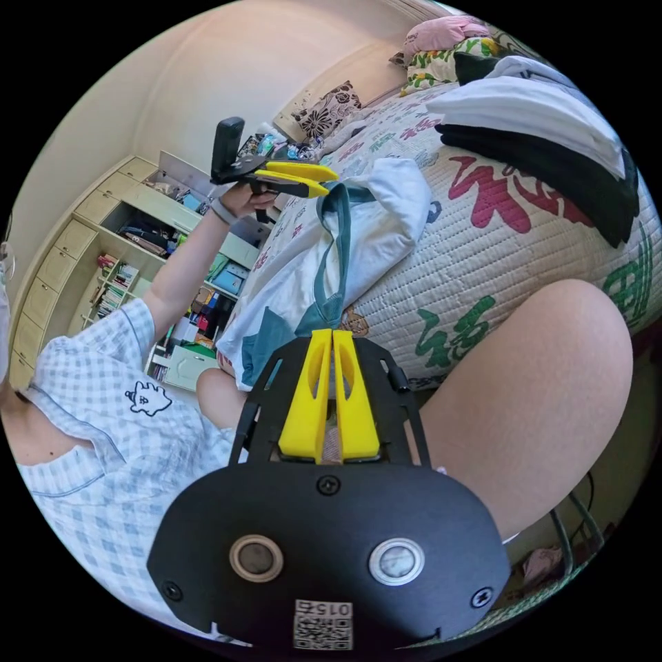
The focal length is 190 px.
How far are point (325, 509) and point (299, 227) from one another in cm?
50.9

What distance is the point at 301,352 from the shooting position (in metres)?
0.098

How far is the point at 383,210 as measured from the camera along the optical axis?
0.210 m

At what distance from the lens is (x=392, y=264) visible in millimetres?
171

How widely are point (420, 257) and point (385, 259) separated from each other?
3.2 centimetres

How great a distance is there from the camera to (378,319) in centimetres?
19.6

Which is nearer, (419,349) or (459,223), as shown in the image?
(459,223)

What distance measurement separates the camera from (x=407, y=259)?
168 mm

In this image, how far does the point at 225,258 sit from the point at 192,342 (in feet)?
3.312

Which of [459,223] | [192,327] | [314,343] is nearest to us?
[314,343]

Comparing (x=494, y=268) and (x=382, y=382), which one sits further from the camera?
(x=494, y=268)

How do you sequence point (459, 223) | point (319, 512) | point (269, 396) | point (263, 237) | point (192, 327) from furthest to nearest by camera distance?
point (263, 237) → point (192, 327) → point (459, 223) → point (269, 396) → point (319, 512)

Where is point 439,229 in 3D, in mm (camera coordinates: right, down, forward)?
(99, -99, 148)

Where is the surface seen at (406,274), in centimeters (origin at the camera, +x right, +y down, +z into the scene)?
(6.9, -5.8, 16.9)

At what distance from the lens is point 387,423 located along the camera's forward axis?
0.066m

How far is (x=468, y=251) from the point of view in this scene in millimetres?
130

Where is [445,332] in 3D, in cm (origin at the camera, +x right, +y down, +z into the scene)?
(11.0, -0.5, 17.0)

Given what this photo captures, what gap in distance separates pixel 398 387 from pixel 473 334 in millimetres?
135

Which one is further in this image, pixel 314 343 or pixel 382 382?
pixel 314 343

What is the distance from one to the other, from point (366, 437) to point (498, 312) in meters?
0.160

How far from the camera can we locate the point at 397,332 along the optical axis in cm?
19.4

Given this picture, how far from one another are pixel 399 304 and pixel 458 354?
0.282 feet

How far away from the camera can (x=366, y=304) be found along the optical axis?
0.656 feet
